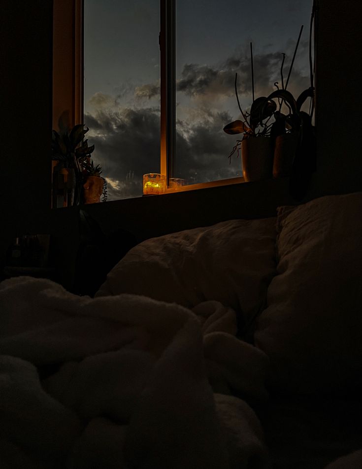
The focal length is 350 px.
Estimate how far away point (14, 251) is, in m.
2.039
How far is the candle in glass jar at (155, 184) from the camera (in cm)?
197.3
